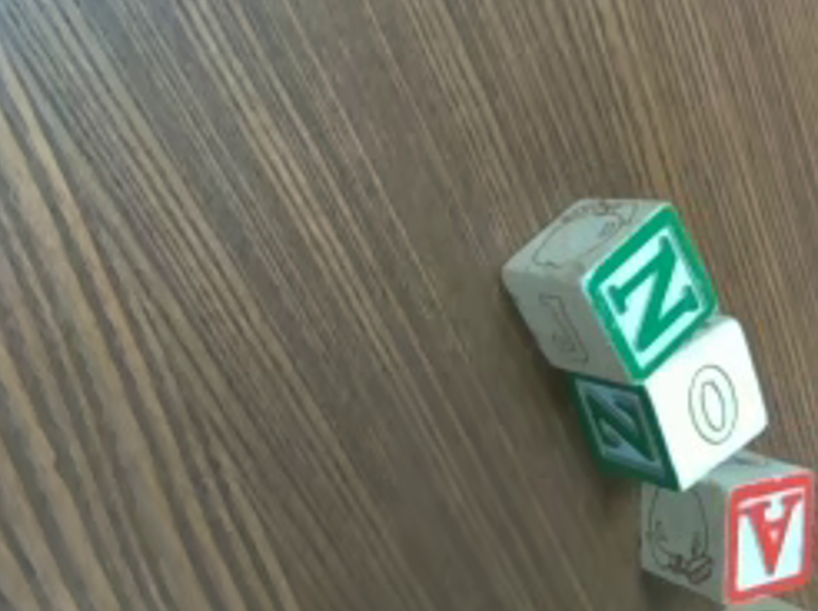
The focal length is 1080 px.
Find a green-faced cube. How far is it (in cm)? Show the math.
Position in the image: (670, 426)
Endpoints: (592, 448), (757, 378)
Size in the image = √((757 − 592)² + (448 − 378)²) = 179 px
Real size ≈ 4.2 cm
Depth = focal length × real size ÷ size in the image = 1080 × 4.2 ÷ 179 = 25.3 cm
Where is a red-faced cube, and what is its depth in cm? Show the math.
Position in the image: (729, 529)
Endpoints: (643, 527), (813, 527)
Size in the image = 813 − 643 = 170 px
Real size ≈ 4.1 cm
Depth = focal length × real size ÷ size in the image = 1080 × 4.1 ÷ 170 = 26.0 cm
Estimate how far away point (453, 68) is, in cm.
23.5
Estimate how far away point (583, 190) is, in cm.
25.7
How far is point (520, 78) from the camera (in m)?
0.24
